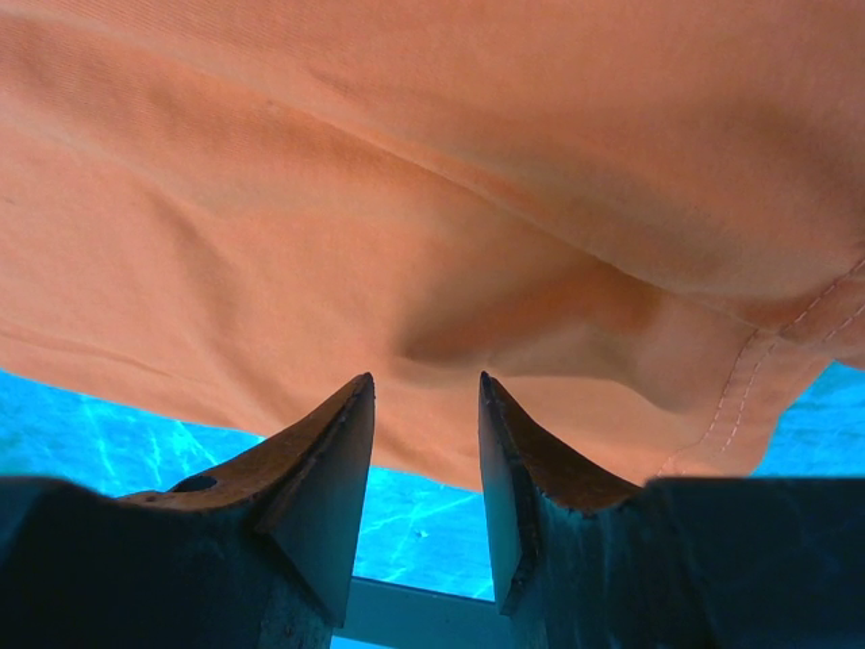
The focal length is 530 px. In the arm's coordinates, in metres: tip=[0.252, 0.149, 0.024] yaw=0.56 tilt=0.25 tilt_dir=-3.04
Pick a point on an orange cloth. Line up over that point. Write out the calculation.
Orange cloth: at (596, 203)
Going straight down, the gripper lands at: (433, 361)
Gap right in the picture ≈ 0.036 m
Gap up in the picture ≈ 0.058 m
Picture right, in the arm's axes = (cos(yaw), sin(yaw)) = (cos(0.56), sin(0.56)) = (0.847, 0.531)
Picture up, in the arm's axes = (-sin(yaw), cos(yaw)) = (-0.531, 0.847)
Move = gap right * picture right + gap up * picture up = 0.036 * (0.847, 0.531) + 0.058 * (-0.531, 0.847) = (0.000, 0.068) m
New position = tip + move = (0.252, 0.149) + (0.000, 0.068) = (0.252, 0.217) m
Distance to move = sqrt(0.000^2 + 0.068^2) = 0.068 m
Lined up already (within 0.02 m)? 0.068 >= 0.02, so no
